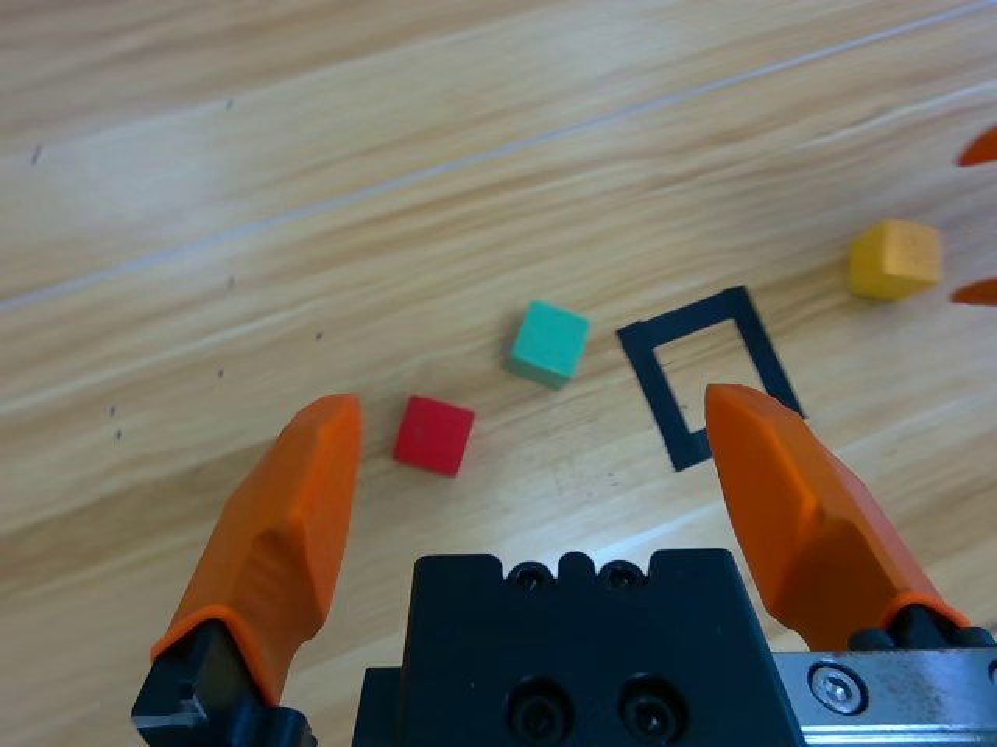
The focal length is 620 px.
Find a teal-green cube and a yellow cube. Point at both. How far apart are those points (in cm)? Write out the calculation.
Teal-green cube: pixel (549, 349), depth ≈ 37.2 cm
Yellow cube: pixel (894, 263), depth ≈ 40.2 cm
Difference in the image plane ≈ 23.9 cm
Depth difference = 40.2 - 37.2 = 3.0 cm
Total distance = √(difference in the image plane² + depth difference²) = √(23.9² + 3.0²) = 24.1 cm
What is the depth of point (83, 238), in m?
0.406
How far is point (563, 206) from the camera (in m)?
0.436
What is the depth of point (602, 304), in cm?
42.3
